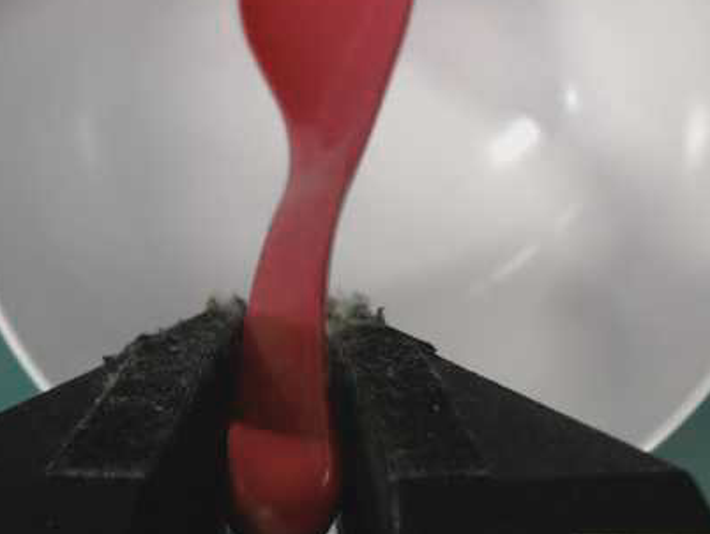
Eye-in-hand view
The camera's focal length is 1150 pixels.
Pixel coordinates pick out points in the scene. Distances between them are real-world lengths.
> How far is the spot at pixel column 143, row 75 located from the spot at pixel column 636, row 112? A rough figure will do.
The distance is about 103mm.
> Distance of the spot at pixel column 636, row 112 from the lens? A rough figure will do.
Depth: 226mm.
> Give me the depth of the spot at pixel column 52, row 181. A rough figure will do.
About 230mm from the camera.
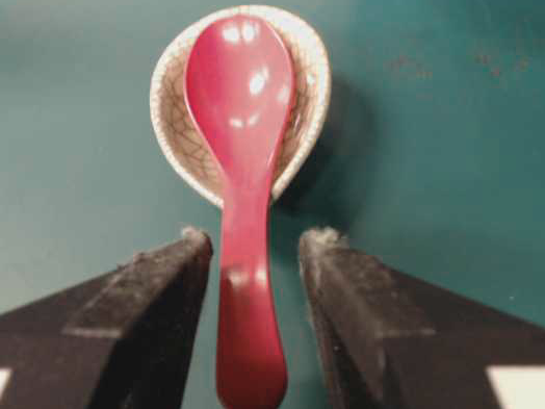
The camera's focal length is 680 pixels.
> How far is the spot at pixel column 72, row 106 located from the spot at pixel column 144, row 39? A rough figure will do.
The distance is about 43mm.
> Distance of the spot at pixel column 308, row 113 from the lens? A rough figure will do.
Depth: 217mm.
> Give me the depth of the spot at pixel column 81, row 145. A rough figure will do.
About 261mm from the camera.
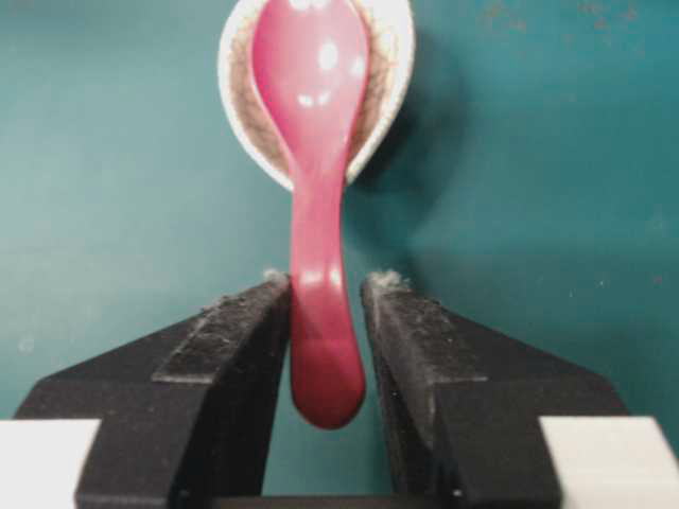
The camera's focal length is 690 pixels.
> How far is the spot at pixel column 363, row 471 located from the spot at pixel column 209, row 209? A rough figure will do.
The distance is about 102mm.
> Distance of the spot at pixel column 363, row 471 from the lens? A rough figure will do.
Depth: 188mm.
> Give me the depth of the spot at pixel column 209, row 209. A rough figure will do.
About 235mm from the camera.
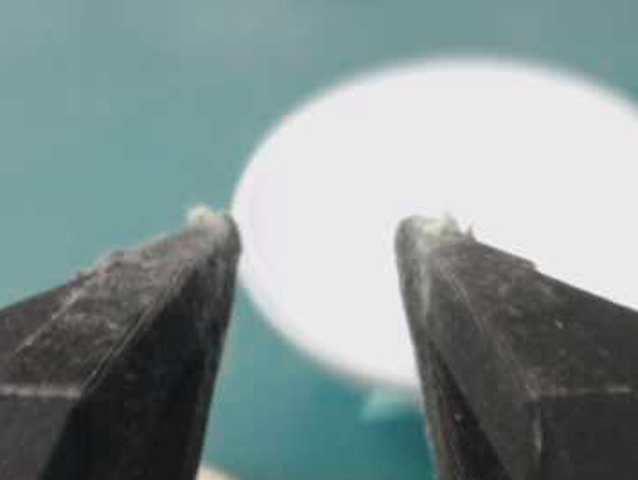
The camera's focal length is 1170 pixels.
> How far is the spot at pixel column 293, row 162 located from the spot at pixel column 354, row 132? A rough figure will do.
The distance is about 29mm.
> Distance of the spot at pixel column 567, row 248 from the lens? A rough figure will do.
Depth: 442mm.
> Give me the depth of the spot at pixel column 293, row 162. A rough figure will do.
About 430mm from the camera.
